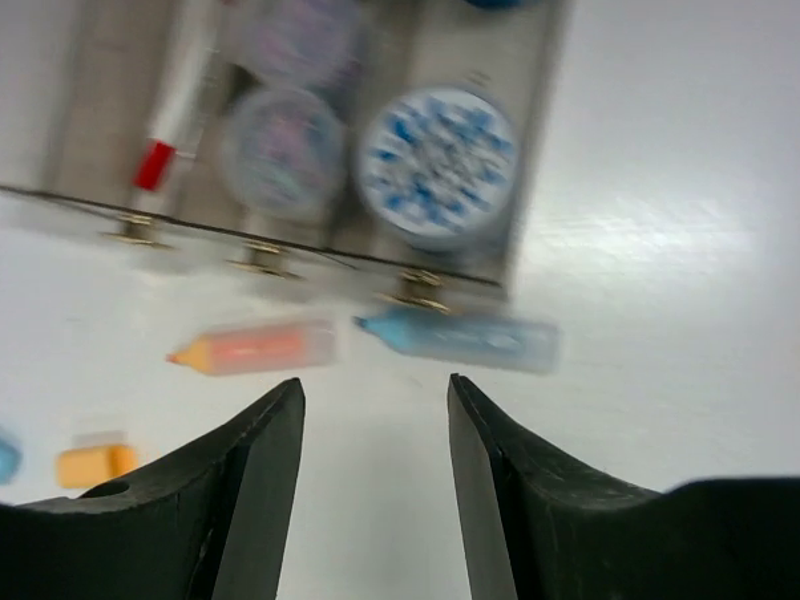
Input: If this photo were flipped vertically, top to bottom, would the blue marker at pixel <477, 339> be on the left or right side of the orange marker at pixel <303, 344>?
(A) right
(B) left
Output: (A) right
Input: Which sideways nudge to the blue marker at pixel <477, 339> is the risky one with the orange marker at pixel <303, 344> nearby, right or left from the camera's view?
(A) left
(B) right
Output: (A) left
